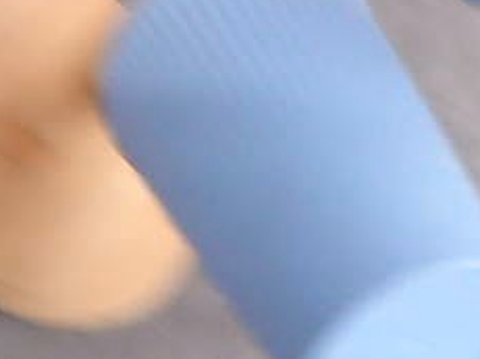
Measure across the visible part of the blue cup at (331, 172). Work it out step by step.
Real size ≈ 6.4 cm
Edge pixels: (198, 250), (432, 114)
Size in pixels = √((432 − 198)² + (250 − 114)²) = 271 px
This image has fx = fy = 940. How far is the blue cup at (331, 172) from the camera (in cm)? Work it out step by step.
Distance = focal length × real size / size in pixels = 940 × 6.4 / 271 = 22.2 cm
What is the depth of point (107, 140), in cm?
37.3
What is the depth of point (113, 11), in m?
0.398
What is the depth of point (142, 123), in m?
0.227
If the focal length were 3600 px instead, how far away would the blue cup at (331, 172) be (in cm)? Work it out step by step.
Distance = focal length × real size / size in pixels = 3600 × 6.4 / 271 = 85.0 cm
